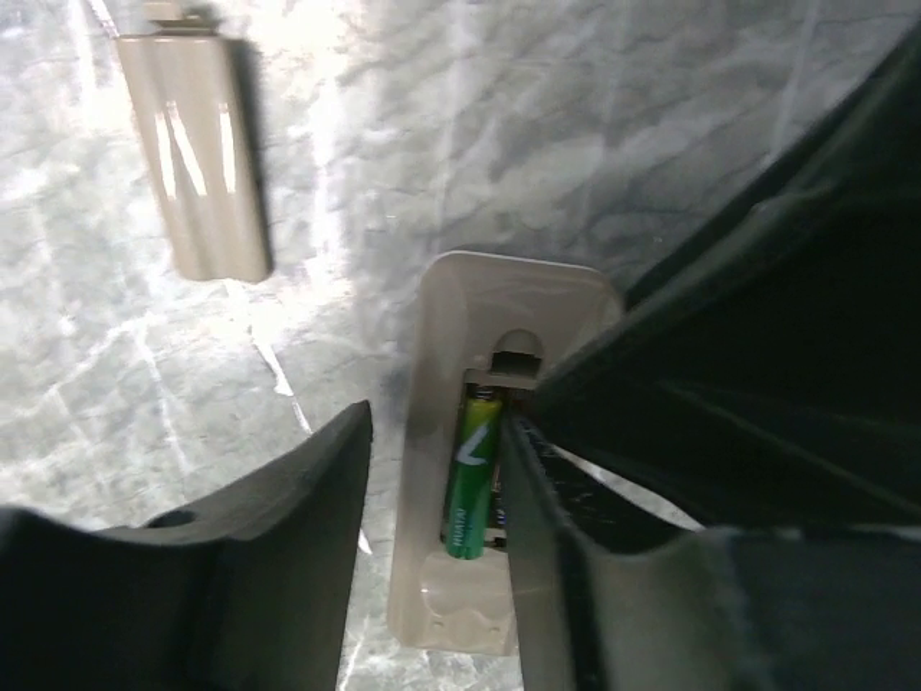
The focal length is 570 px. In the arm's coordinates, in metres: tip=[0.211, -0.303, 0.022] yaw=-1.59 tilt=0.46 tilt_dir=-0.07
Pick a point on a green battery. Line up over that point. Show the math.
Green battery: pixel (475, 457)
Spot straight below the gripper: (436, 416)
Offset right in the picture ≈ 0.010 m
Offset up in the picture ≈ -0.005 m
Picture right, in the arm's axes = (cos(yaw), sin(yaw)) = (cos(-1.59), sin(-1.59)) = (-0.019, -1.000)
Picture up, in the arm's axes = (-sin(yaw), cos(yaw)) = (1.000, -0.019)
Move = offset right * picture right + offset up * picture up = 0.010 * (-0.019, -1.000) + (-0.005) * (1.000, -0.019) = (-0.005, -0.010) m
Goal = tip + move = (0.211, -0.303) + (-0.005, -0.010) = (0.206, -0.313) m
Length of the move = sqrt((-0.005)^2 + (-0.010)^2) = 0.011 m
Lined up to begin with (within 0.02 m)? 0.011 < 0.02, so yes
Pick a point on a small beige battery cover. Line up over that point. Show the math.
Small beige battery cover: pixel (180, 72)
Spot straight below the gripper: (436, 416)
Offset right in the picture ≈ -0.055 m
Offset up in the picture ≈ 0.082 m
Picture right, in the arm's axes = (cos(yaw), sin(yaw)) = (cos(-1.59), sin(-1.59)) = (-0.019, -1.000)
Picture up, in the arm's axes = (-sin(yaw), cos(yaw)) = (1.000, -0.019)
Move = offset right * picture right + offset up * picture up = -0.055 * (-0.019, -1.000) + 0.082 * (1.000, -0.019) = (0.083, 0.053) m
Goal = tip + move = (0.211, -0.303) + (0.083, 0.053) = (0.294, -0.250) m
Length of the move = sqrt(0.083^2 + 0.053^2) = 0.098 m
Lined up to begin with (within 0.02 m)? 0.098 >= 0.02, so no
